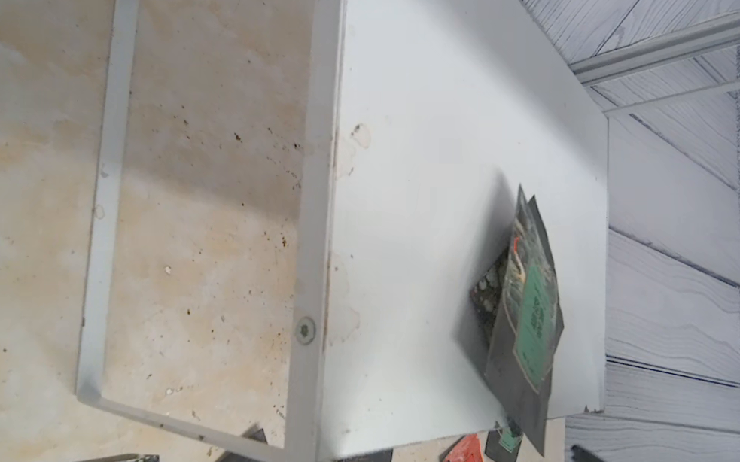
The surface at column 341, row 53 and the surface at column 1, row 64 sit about 0.171 metres from each other.
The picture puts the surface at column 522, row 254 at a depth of 0.219 metres.
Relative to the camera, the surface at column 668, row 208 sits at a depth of 0.805 metres.
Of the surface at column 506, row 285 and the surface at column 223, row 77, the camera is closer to the surface at column 506, row 285.
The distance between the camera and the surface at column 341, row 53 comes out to 0.158 metres.
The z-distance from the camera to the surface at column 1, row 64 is 0.221 metres.
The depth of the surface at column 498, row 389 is 0.204 metres.
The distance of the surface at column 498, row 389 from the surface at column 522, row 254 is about 0.054 metres.
